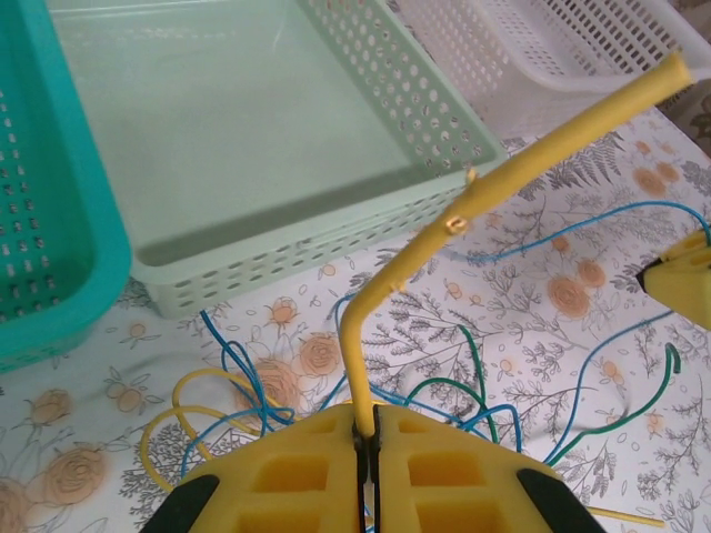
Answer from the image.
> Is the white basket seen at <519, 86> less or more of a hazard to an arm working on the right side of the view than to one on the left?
More
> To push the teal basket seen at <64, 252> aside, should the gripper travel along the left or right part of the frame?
Left
